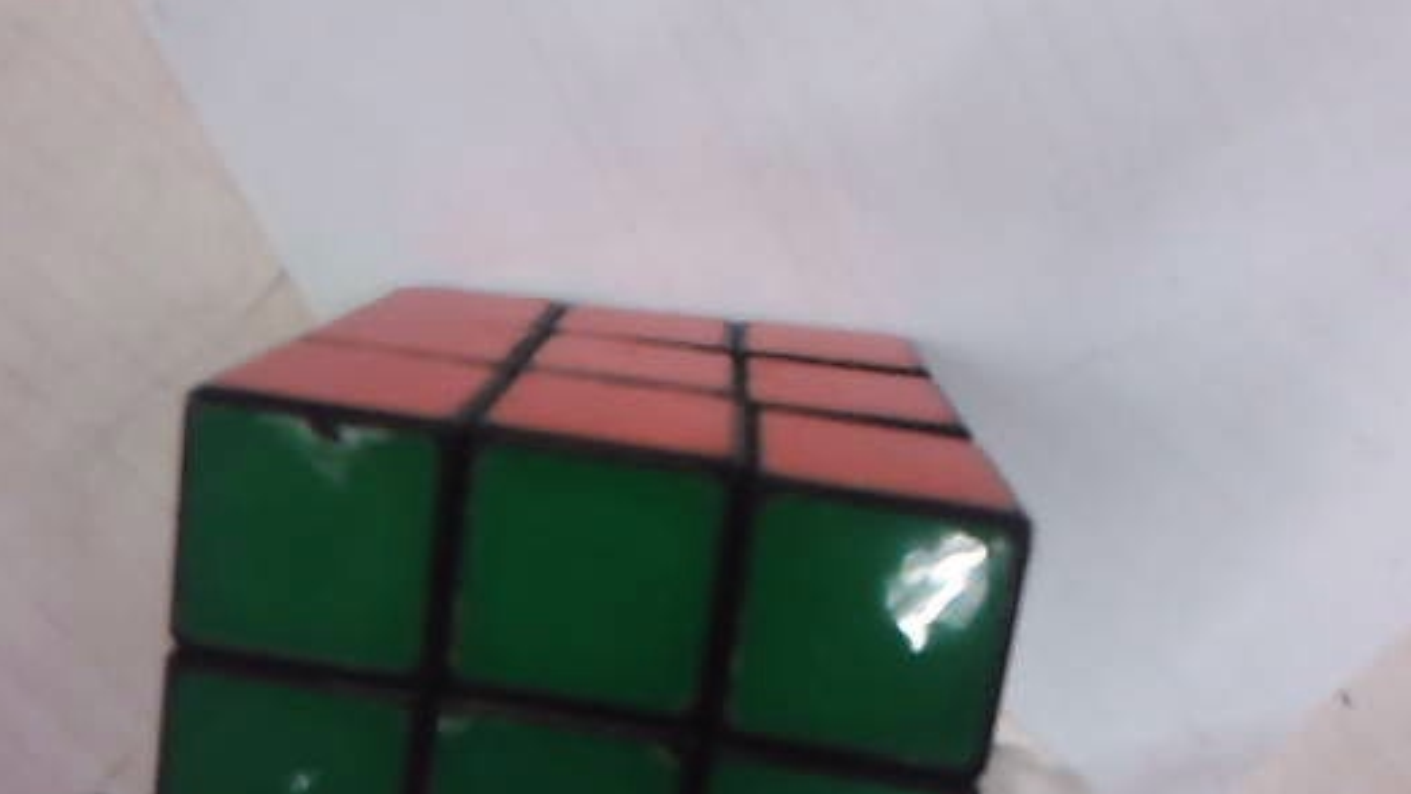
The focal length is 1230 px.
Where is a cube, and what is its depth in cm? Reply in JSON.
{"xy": [591, 619], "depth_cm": 8.7}
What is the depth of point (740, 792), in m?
0.088
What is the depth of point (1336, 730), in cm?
14.3
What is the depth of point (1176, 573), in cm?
14.1
